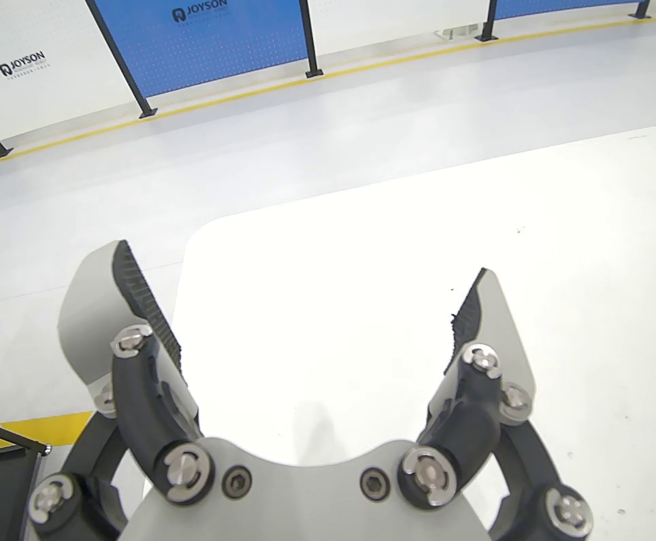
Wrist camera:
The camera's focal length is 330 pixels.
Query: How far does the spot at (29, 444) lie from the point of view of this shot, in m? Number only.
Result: 0.921
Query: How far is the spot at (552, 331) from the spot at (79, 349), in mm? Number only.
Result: 328
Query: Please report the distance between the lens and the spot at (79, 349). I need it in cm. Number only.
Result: 9.0
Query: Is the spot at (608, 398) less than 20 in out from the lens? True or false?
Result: True.
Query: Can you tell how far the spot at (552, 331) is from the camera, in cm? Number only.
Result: 28.5
